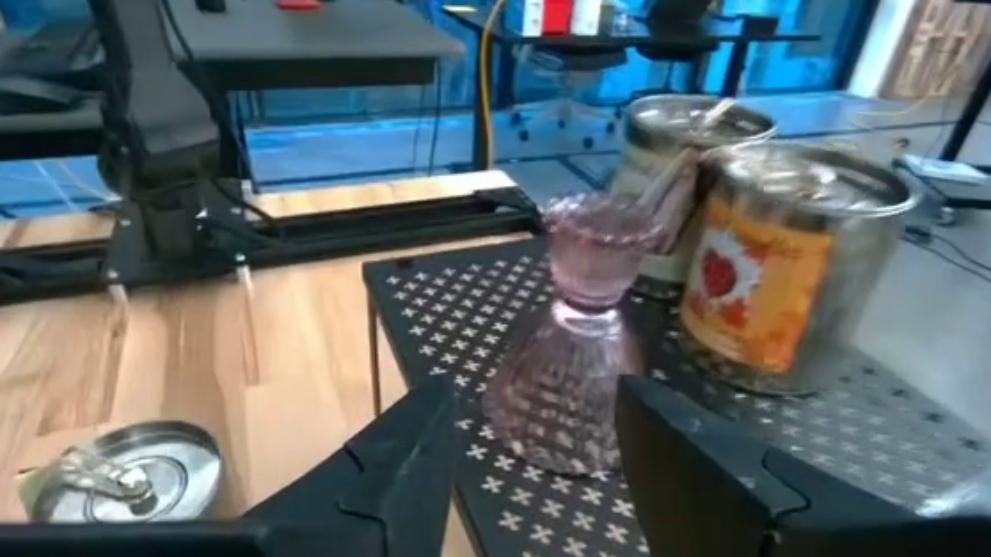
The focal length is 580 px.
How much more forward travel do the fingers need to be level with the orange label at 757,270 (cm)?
12.2cm.
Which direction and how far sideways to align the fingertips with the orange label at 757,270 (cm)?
Right: 9.5cm.
